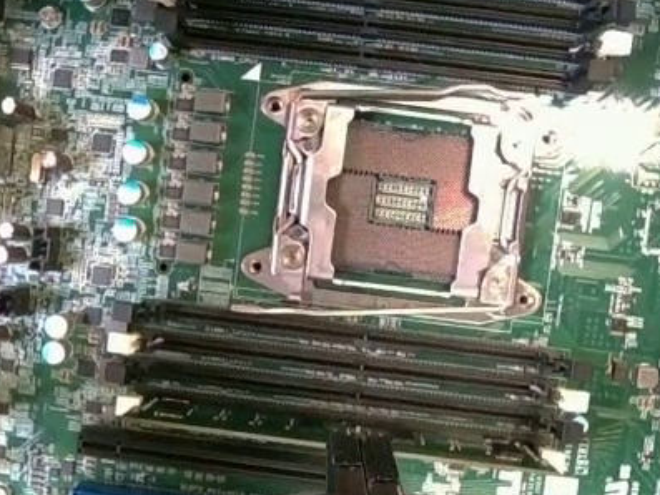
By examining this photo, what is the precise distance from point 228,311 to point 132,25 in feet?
0.34

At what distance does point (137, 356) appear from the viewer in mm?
217

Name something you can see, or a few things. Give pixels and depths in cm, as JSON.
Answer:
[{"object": "processor socket", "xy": [399, 203], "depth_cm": 22.4}]

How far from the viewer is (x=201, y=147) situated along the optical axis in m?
0.23

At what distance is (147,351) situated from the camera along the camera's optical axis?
21.8cm

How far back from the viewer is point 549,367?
0.22 meters

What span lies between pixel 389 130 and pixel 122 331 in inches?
4.51

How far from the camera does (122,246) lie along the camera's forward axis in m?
0.23

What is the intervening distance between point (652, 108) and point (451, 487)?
0.481ft

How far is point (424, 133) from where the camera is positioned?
0.733 feet

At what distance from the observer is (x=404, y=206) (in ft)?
0.73

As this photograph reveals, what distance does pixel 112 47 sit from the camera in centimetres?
22.7

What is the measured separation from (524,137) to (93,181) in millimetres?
148

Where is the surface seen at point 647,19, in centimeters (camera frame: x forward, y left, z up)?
(22.4, -10.7, 7.7)

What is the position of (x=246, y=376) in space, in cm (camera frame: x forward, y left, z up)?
(22.4, 2.9, -4.4)
